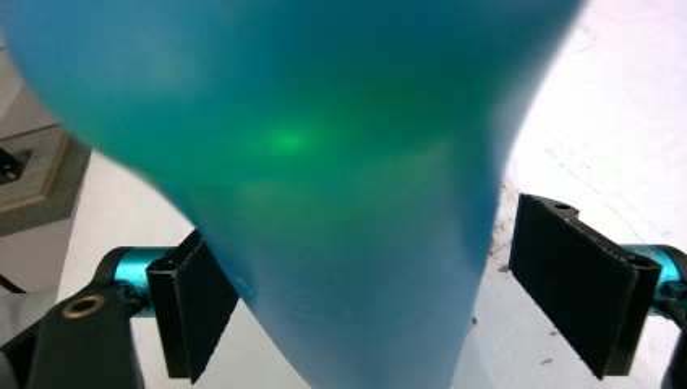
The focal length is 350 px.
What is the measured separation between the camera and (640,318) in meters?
0.07

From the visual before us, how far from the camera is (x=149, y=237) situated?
216 millimetres

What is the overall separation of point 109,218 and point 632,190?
31.4 centimetres

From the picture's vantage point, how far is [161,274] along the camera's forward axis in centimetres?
6.7

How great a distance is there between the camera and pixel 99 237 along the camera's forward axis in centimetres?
22.2

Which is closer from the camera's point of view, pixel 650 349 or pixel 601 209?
pixel 650 349

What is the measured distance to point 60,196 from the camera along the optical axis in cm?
128.8

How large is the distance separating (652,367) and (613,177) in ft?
0.33

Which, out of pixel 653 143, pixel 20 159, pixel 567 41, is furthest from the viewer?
pixel 20 159

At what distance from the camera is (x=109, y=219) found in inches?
9.09

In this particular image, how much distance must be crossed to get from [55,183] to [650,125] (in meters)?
1.71

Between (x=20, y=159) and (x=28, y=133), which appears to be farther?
(x=28, y=133)

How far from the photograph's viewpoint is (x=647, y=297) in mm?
66

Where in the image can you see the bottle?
(324, 146)

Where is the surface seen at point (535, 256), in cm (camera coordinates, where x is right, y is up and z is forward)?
(5.1, -1.7, 9.3)

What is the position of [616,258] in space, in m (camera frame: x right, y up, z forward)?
(0.053, -0.013, 0.068)

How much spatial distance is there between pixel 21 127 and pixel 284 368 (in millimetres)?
2100

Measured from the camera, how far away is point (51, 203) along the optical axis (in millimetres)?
1275
